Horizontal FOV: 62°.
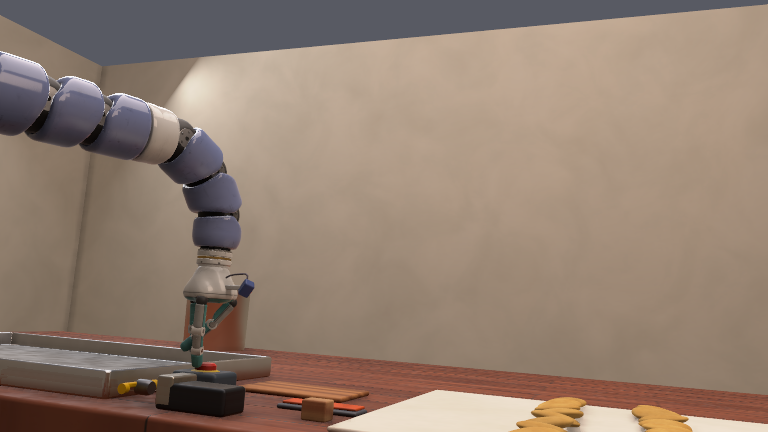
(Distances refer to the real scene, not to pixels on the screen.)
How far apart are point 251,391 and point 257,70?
2.80 metres

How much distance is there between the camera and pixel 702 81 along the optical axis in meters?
2.87

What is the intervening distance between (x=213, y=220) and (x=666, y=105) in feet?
8.00

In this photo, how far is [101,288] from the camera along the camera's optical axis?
12.569 ft

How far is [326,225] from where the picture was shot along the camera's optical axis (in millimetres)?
3390

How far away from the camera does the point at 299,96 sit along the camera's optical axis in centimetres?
357.4

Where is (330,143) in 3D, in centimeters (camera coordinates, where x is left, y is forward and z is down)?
(28.7, 346.0, -38.9)

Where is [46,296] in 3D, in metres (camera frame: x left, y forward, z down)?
(1.951, 3.729, 0.465)

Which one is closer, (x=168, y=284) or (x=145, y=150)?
(x=145, y=150)

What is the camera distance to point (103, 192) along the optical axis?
3.94 m

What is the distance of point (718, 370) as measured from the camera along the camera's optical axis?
2.67 m

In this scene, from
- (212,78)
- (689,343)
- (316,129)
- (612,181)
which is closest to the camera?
(689,343)

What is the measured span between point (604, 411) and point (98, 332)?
334.5cm

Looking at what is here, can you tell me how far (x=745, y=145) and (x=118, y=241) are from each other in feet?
10.97

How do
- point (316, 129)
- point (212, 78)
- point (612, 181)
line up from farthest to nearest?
point (212, 78), point (316, 129), point (612, 181)

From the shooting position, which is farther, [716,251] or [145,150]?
[716,251]

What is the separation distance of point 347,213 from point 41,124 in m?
2.50

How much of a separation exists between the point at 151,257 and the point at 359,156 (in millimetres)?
1386

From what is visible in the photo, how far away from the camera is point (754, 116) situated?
2.77 m

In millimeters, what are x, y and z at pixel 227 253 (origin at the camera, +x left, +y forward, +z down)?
(272, 1120, 65)

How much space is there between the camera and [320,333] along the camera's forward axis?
330.3 cm

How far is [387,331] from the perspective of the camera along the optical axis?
3.18 meters

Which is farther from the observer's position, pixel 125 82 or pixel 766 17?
pixel 125 82
